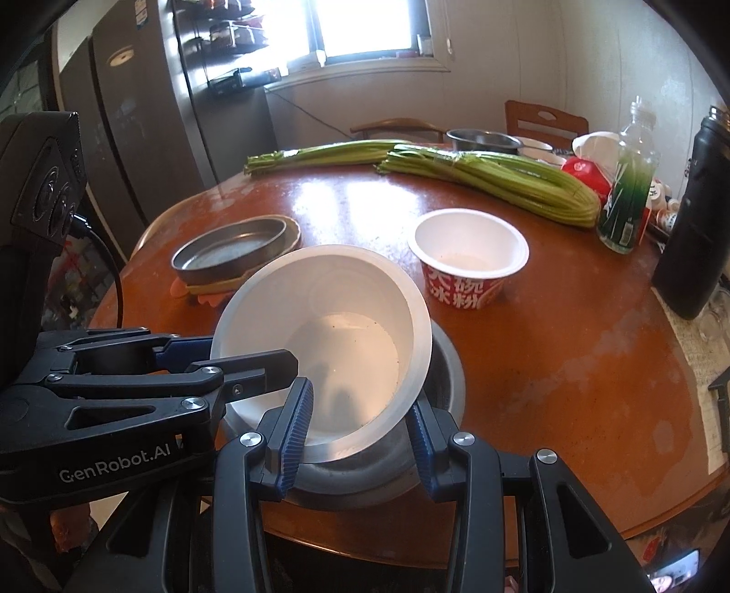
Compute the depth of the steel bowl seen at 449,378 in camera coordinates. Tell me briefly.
0.149 m.
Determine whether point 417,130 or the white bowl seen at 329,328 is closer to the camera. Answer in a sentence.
The white bowl seen at 329,328 is closer to the camera.
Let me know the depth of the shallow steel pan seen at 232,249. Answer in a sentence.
I'd say 0.312 m.
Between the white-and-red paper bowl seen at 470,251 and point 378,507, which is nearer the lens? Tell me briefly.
Point 378,507.
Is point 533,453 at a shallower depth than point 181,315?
yes
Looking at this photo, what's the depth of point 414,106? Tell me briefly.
Around 1.073 m.
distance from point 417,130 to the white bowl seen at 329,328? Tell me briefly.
Somewhere around 1.342 m.
